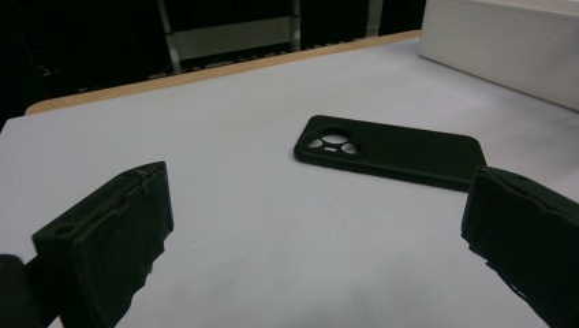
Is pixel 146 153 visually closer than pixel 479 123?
Yes

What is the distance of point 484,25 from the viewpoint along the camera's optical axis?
0.384 meters

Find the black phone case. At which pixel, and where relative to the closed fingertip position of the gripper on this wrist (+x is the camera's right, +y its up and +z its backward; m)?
[393,151], offset (0.084, 0.014, -0.154)

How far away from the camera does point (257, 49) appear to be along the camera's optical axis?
71.34 inches

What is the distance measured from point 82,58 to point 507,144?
1.892m

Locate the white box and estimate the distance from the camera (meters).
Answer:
(505, 51), 0.373 meters

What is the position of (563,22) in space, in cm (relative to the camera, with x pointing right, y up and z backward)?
(29.4, 15.3, -31.8)

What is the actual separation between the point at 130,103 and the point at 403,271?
1.186ft

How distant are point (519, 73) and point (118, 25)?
160.4cm

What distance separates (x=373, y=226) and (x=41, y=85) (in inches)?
55.07

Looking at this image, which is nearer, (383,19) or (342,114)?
(342,114)

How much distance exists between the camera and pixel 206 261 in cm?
19.0

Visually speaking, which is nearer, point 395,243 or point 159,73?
point 395,243

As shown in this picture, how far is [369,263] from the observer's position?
0.615 feet

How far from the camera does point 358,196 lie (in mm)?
235

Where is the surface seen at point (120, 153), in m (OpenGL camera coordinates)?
(-0.163, 0.010, -0.285)

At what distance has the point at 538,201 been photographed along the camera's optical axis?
0.063 meters

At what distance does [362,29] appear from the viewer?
2.491m

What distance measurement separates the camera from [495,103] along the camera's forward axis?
0.357 metres
